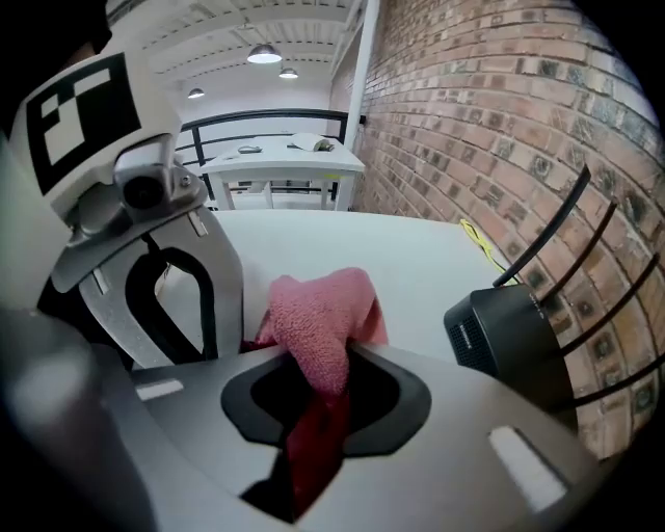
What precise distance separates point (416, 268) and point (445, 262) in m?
0.06

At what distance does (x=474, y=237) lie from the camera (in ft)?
0.88

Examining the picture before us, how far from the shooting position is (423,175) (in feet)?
1.74

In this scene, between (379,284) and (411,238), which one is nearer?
(379,284)

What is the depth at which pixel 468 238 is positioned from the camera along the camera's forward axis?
27.2 centimetres

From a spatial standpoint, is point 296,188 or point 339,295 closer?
point 339,295

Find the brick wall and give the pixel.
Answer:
(500, 124)

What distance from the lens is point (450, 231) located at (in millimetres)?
278

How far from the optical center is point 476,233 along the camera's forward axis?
27.3 cm

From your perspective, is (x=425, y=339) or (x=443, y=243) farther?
(x=443, y=243)

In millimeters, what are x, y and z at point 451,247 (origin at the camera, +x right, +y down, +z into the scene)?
(215, -24, 239)

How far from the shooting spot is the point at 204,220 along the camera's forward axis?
7.6 centimetres

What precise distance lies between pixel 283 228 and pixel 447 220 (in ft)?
1.65

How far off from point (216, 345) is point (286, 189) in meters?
1.89

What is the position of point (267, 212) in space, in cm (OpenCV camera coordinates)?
(-10.5, -8.1, 24.7)

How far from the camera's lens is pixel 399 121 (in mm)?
626

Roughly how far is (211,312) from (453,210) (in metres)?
0.59

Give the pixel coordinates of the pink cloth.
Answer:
(322, 312)

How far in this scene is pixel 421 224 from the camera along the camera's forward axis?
274 millimetres
